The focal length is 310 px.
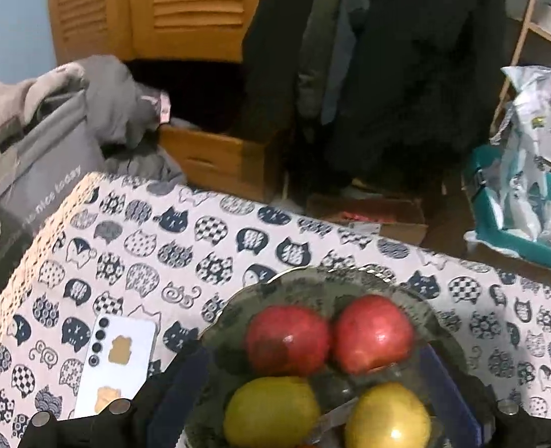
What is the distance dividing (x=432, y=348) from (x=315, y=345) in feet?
0.485

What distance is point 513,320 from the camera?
0.278 meters

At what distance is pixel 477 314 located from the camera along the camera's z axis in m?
0.279

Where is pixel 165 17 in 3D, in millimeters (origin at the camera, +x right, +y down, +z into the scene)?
(-265, -478, 563)

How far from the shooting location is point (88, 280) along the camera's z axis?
31.9 centimetres

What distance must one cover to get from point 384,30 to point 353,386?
457 millimetres

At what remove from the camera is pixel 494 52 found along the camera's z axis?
378 mm

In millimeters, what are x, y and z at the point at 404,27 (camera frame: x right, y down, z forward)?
(170, -287, 349)

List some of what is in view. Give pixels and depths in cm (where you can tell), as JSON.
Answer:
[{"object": "grey bag", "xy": [32, 171]}, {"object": "white phone", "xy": [116, 365], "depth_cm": 25.3}, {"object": "dark patterned bowl", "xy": [435, 322], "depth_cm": 24.4}]

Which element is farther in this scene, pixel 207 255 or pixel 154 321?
pixel 207 255

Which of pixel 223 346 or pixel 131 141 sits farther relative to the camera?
pixel 131 141

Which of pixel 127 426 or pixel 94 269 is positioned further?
pixel 94 269

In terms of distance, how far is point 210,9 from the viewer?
52.7cm

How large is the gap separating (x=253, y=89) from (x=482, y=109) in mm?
422

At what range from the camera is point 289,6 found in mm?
421

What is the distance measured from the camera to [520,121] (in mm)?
362

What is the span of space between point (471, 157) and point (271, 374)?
0.566 meters

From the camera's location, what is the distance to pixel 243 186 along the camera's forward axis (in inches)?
33.23
